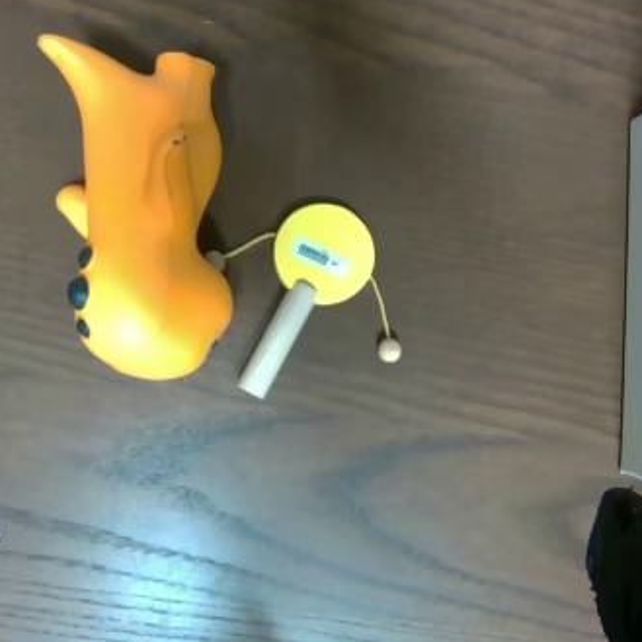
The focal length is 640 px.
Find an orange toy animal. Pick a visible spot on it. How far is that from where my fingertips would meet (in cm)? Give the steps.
Where the fingertips would meet: pixel (275, 521), depth ≈ 9.5 cm
Orange toy animal: pixel (149, 293), depth ≈ 25.2 cm
Forward = object depth - fingertip depth = 25.2 - 9.5 = 15.7 cm
Right of the fingertips ≈ -5.2 cm
Down from the fingertips ≈ -3.5 cm
Distance = √(forward² + right² + down²) = √(15.7² + (-5.2)² + (-3.5)²) = 16.9 cm
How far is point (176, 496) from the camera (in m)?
0.311
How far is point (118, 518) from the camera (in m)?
0.309
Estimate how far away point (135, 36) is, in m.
0.324
